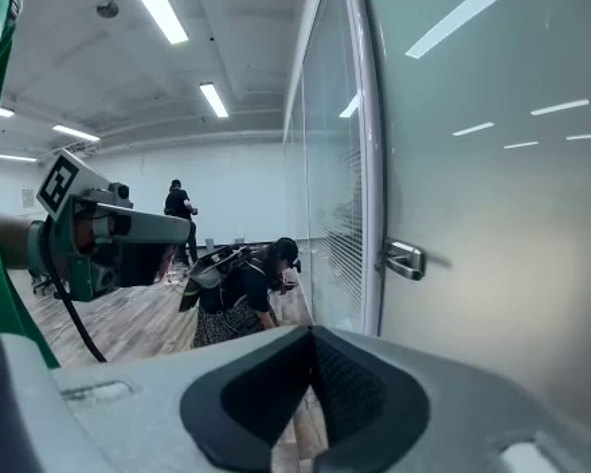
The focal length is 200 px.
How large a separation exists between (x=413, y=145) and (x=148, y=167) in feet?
17.01

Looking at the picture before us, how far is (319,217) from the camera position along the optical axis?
1.29m

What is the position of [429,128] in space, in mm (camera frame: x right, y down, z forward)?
(270, -219, 330)

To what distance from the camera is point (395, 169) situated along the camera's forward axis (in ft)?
1.55

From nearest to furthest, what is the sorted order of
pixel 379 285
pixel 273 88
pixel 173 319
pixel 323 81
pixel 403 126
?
pixel 403 126 < pixel 379 285 < pixel 323 81 < pixel 173 319 < pixel 273 88

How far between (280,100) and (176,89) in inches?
83.61

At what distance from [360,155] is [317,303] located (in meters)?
1.25

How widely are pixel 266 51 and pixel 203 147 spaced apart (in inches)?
94.12

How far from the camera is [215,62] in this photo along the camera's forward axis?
2.60 metres

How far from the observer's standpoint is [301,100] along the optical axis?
5.159 ft

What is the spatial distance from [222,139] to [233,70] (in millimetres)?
1476

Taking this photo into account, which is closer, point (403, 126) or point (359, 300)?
point (403, 126)

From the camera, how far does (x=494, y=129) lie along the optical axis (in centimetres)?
19.2

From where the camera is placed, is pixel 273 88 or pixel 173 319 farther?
pixel 273 88

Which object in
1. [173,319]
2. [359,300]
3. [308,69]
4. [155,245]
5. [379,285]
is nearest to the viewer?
[155,245]

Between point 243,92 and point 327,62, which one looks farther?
point 243,92

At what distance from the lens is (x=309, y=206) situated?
1.57 meters

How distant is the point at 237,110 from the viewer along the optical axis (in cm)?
379.9

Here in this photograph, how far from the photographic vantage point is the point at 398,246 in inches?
19.08

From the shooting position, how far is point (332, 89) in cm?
79.6

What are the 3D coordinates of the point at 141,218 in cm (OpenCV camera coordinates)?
(-15.5, -1.6, 18.1)

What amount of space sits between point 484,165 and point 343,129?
0.61 m

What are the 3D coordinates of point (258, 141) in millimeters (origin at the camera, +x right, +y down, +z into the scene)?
(-845, -2088, 4223)
